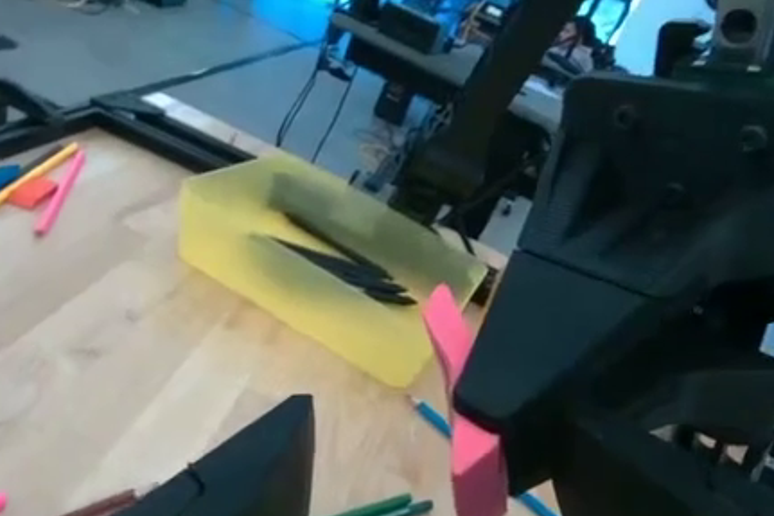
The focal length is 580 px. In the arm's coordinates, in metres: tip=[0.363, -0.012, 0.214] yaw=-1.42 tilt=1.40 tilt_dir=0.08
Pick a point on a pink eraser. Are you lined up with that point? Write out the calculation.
Pink eraser: pixel (460, 434)
Going straight down, the gripper lands at: (433, 423)
Gap right in the picture ≈ 0.003 m
Gap up in the picture ≈ -0.009 m
Picture right, in the arm's axes = (cos(yaw), sin(yaw)) = (cos(-1.42), sin(-1.42)) = (0.150, -0.989)
Picture up, in the arm's axes = (-sin(yaw), cos(yaw)) = (0.989, 0.150)
Move = gap right * picture right + gap up * picture up = 0.003 * (0.150, -0.989) + (-0.009) * (0.989, 0.150) = (-0.008, -0.004) m
Target = tip + move = (0.363, -0.012) + (-0.008, -0.004) = (0.355, -0.016) m
Length of the move = sqrt((-0.008)^2 + (-0.004)^2) = 0.009 m
Lined up (within 0.02 m)? 0.009 < 0.02, so yes
